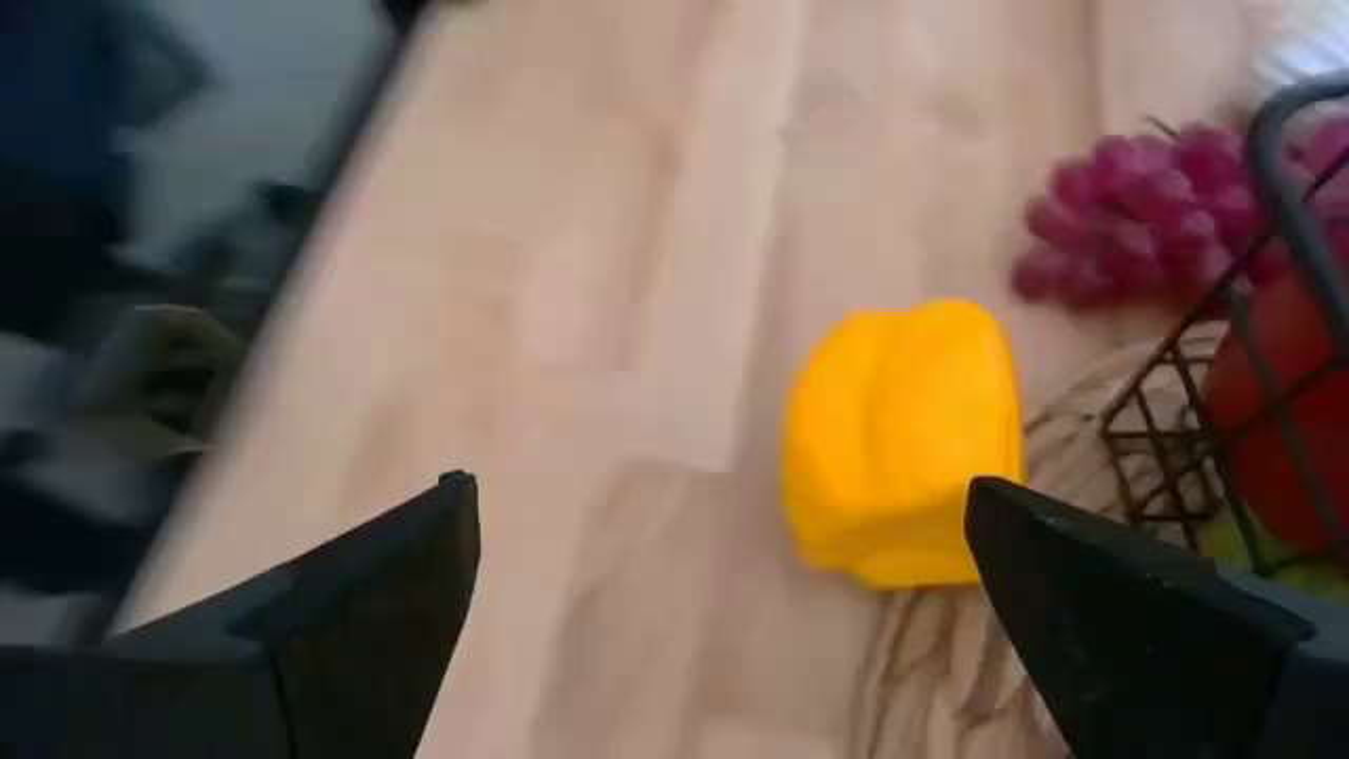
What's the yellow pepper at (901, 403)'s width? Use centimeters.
It's about 6 centimeters across.
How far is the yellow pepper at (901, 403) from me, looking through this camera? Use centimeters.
I'd estimate 18 centimeters.
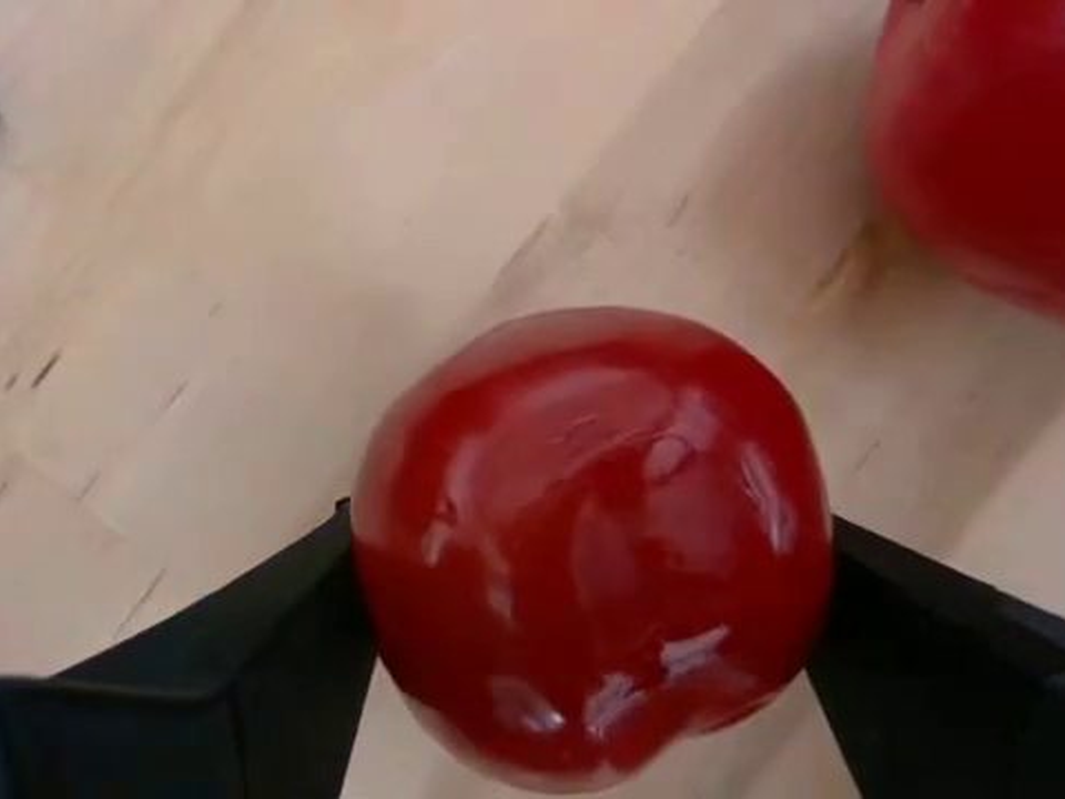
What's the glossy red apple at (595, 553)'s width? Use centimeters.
It's about 5 centimeters across.
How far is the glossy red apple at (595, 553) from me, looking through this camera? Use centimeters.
I'd estimate 7 centimeters.
